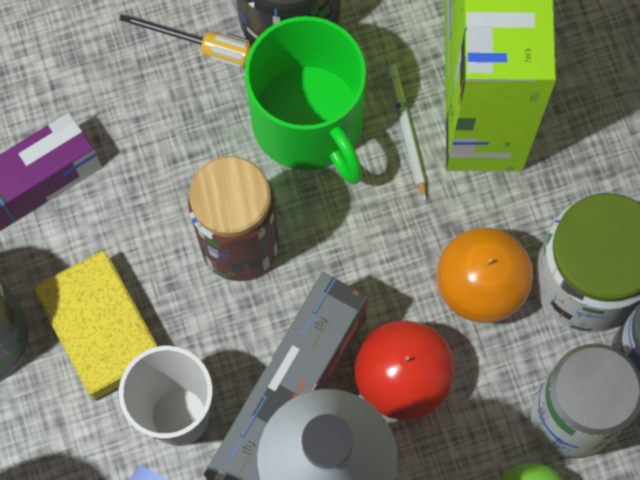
whether the bottle seen at (x=327, y=440) is farther from the viewer than the sponge seen at (x=95, y=322)
(Y/N) N
From where this photo was taken, how far away is point (x=605, y=89)? A rough figure will do. 4 feet
How far does the jar seen at (x=234, y=218) lie from the point of view of this shot? A rough figure will do. 4 feet
How far into the scene is the cup seen at (x=167, y=395), counting from the camera? A rough figure will do. 4 feet
How far is point (x=530, y=134) from me, looking through this camera? A rough figure will do. 4 feet
